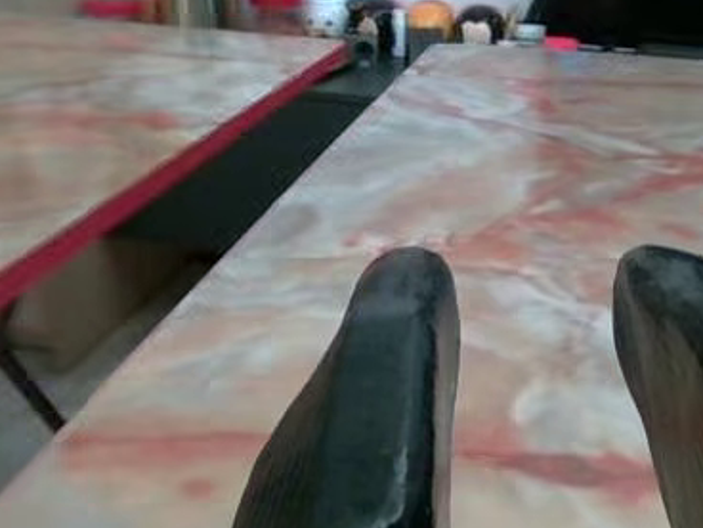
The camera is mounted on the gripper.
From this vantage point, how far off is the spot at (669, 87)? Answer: 0.709 meters.
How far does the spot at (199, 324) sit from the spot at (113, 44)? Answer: ~0.628 meters
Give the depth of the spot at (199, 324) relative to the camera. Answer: I'd say 0.335 meters.
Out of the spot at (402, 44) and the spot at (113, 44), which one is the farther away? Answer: The spot at (402, 44) is deeper.
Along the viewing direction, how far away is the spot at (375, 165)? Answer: 0.507 meters.
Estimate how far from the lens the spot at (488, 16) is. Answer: Roughly 1.354 meters from the viewpoint.
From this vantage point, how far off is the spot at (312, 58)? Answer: The camera is 0.806 meters from the spot at (312, 58).
